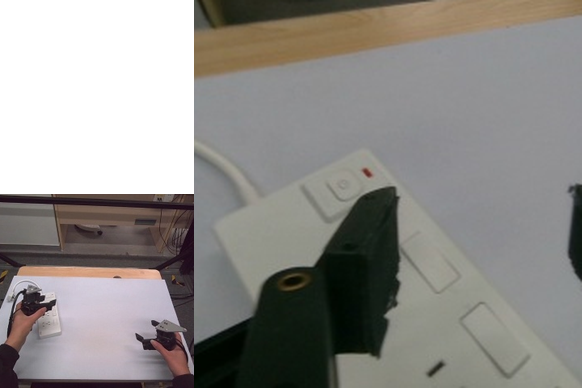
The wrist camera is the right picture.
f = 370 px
- Give me the range from the camera to the point at <394, 131>. Reply in plain English.
- The depth of the point at <394, 131> is 0.250 m.
- Does the point at <194, 9> fall at a range of less than 2 m from the camera?
- yep
- Find the distance between the strip near <299, 221> and the camera. Reply in plain English.
- Seen from the camera, the strip near <299, 221> lies at a depth of 0.182 m.
- Distance of the point at <376, 291> from the lens? Reply in plain English.
- The estimated depth of the point at <376, 291> from the camera is 0.079 m.
- Is the point at <381, 9> more in the foreground than the point at <199, 12>?
- yep
- Compute the norm of the vector from the point at <309, 241> to the strip near <299, 221>. Reply in plain English.
- The strip near <299, 221> lies at a distance from the point at <309, 241> of about 0.012 m.
- I'd like the distance from the camera to the point at <552, 328>. Reply in plain English.
- The distance between the lens and the point at <552, 328> is 0.171 m.
- Distance of the point at <309, 241> from the lens? Reply in plain English.
- From the lens, the point at <309, 241> is about 0.176 m away.
